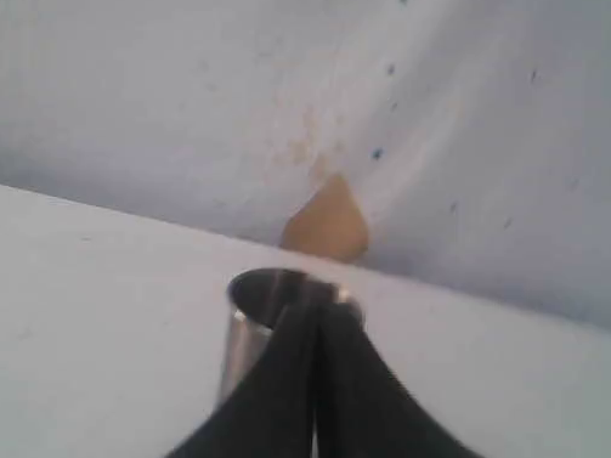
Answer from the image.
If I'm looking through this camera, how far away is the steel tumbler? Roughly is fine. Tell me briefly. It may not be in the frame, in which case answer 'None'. About 36 cm.
